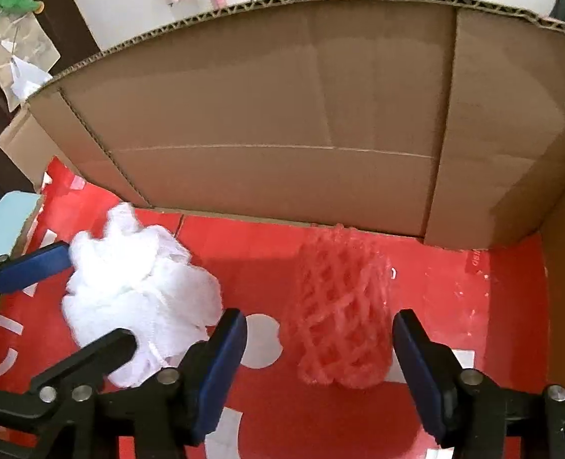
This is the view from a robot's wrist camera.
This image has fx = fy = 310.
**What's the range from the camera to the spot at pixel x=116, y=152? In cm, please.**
Its depth is about 18.7 cm.

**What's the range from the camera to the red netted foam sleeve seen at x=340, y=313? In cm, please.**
Its depth is about 11.7 cm.

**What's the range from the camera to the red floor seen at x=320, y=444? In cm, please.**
Its depth is about 13.0 cm.

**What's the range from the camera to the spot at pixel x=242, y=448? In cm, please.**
Its depth is about 13.6 cm.

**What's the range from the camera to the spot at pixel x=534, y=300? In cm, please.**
Its depth is about 11.6 cm.

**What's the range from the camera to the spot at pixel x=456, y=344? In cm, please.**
Its depth is about 13.8 cm.

